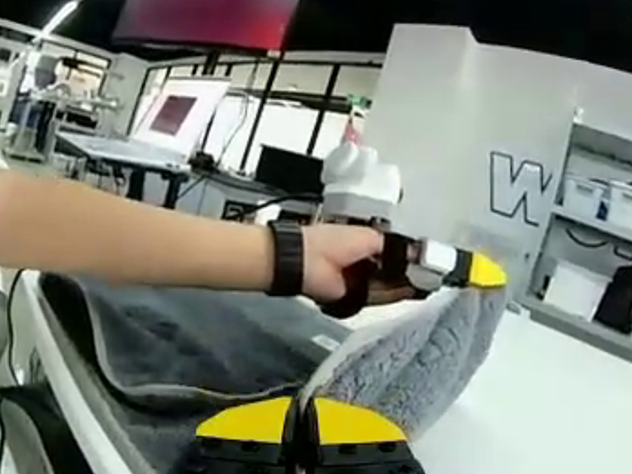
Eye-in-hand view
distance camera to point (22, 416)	29.3 cm
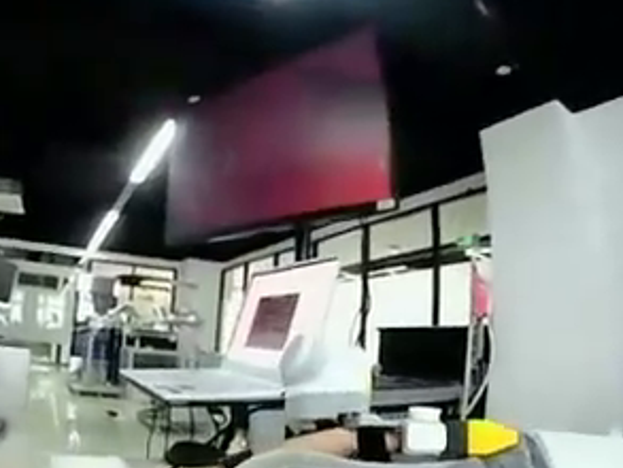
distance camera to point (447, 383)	286.8 cm
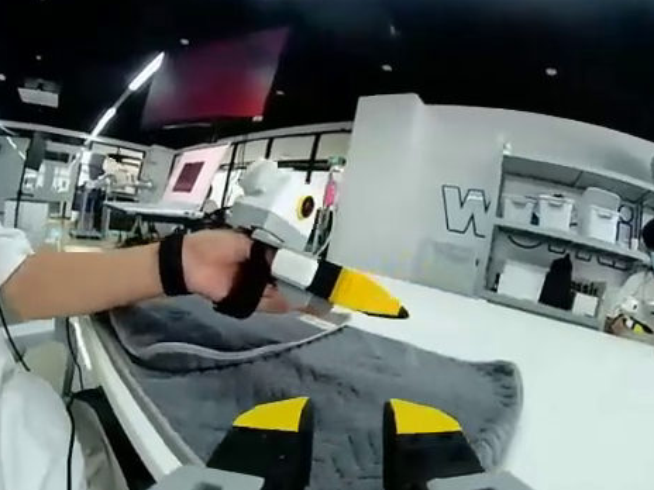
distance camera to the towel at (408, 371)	29.7 cm
